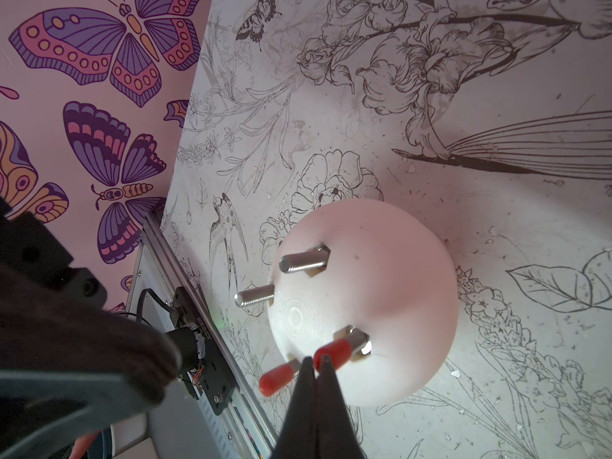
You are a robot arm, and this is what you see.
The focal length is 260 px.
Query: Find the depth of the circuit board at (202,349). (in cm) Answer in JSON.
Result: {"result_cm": 40.4}
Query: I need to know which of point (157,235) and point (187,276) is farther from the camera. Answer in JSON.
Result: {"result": "point (157,235)"}
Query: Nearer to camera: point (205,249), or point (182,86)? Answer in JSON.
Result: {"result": "point (205,249)"}
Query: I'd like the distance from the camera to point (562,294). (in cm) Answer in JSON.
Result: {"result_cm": 14.9}
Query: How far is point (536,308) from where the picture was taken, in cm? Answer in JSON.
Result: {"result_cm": 15.7}
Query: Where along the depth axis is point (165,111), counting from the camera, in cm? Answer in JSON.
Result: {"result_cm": 50.6}
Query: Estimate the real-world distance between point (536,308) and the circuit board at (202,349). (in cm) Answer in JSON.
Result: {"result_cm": 40.9}
